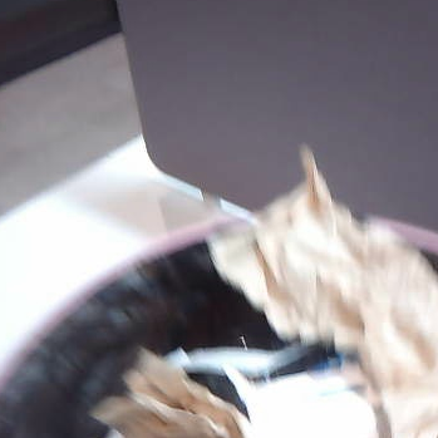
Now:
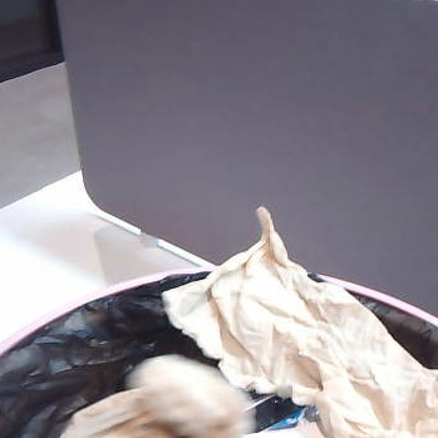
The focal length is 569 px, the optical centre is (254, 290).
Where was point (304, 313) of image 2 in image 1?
[348, 258]
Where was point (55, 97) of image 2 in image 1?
[118, 68]
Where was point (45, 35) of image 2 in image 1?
[108, 5]
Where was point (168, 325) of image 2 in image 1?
[217, 276]
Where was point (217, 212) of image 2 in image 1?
[275, 170]
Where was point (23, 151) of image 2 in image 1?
[92, 123]
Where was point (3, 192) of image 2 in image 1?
[76, 165]
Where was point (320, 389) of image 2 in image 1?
[362, 332]
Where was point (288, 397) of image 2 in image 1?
[330, 340]
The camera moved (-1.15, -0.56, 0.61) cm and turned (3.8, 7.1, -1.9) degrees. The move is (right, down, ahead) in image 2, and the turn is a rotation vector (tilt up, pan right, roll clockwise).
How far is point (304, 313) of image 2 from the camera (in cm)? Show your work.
Same point in image 1: (348, 258)
Lens distortion: small
Without the rotation = (348, 258) rotated by (-3.8, -7.1, 1.9) degrees = (277, 298)
Parallax in x = 277 - 304 = -27 px
Pixels from centre = 277 - 254 = 23 px
Depth = (focal length × move right - pixels from centre × move ahead) / parallax = (569 × (-1.15) - 23 × 0.61) / (-27) = (-654.35 - 14.03) / (-27) = -668.38 / (-27) = 24.8 cm
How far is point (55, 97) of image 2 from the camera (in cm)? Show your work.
Same point in image 1: (118, 68)
Lens distortion: small
Without the rotation = (118, 68) rotated by (-3.8, -7.1, 1.9) degrees = (52, 98)
Parallax in x = 52 - 55 = -3 px, too small to triangulate
Estimated depth ≈ 276.7 cm
